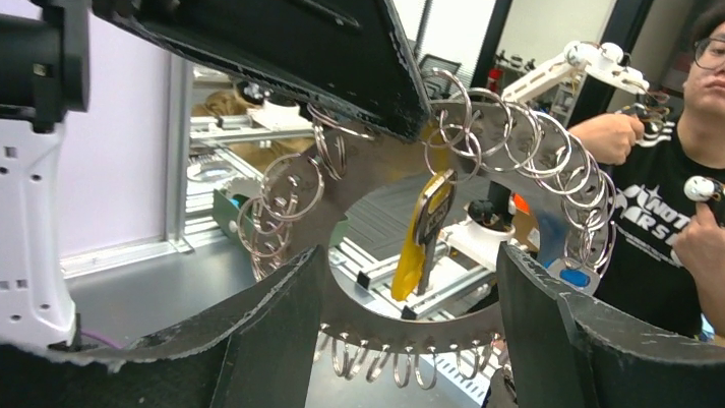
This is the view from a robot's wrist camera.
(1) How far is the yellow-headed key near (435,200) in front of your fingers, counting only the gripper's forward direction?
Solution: 1.0 centimetres.
